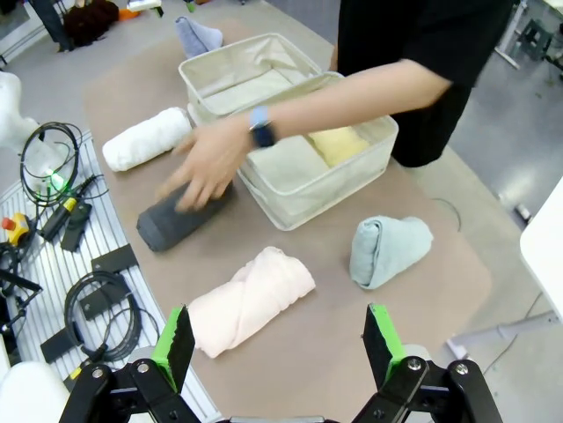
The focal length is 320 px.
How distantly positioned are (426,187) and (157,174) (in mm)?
1500

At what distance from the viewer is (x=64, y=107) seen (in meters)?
2.107

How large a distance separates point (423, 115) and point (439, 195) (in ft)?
3.819

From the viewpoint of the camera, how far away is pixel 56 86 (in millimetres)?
2255

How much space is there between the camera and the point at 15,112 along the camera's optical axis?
578 mm

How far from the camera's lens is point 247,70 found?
30.98 inches

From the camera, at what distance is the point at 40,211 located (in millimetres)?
809

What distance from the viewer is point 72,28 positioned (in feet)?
7.845

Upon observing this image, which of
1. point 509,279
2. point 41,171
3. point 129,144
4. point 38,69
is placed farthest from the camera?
point 38,69

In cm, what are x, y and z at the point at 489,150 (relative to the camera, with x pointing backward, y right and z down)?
(-182.9, 142.1, -46.9)

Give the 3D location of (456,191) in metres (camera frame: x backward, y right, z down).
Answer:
(-1.689, 1.034, -0.161)

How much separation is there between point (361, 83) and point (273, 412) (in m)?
0.567

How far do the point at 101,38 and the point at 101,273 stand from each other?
3.021m

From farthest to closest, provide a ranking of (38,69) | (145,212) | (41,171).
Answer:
(38,69)
(41,171)
(145,212)

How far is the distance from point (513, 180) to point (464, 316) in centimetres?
173.7

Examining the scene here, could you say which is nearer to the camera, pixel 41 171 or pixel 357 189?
pixel 357 189

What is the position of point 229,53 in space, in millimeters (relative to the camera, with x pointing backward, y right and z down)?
(-717, -131, -412)

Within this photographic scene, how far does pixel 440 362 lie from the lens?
129.8cm

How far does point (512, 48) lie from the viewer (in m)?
2.347

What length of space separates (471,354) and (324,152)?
138.0 centimetres

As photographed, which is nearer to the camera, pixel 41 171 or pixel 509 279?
pixel 41 171

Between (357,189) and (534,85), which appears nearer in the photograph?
(357,189)

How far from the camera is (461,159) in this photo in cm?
178.8
